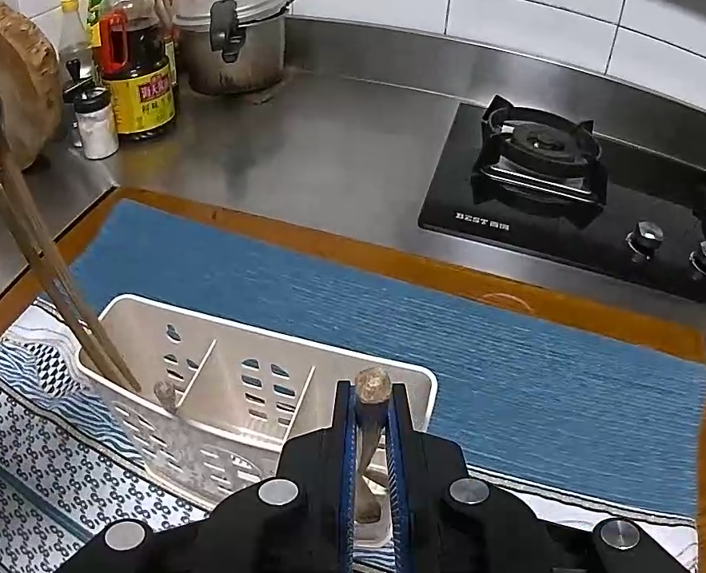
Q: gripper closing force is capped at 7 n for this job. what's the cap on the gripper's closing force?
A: the closing force is capped at 7 n.
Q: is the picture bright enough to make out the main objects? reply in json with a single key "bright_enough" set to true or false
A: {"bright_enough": true}
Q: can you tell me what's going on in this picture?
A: a black gripper is holding a wooden-looking utensil over a white divided holder on a kitchen counter, with a stove, a pot and some bottles behind it.
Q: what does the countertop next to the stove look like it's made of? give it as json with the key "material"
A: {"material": "metal, likely stainless steel"}
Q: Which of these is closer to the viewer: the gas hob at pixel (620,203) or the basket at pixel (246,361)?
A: basket
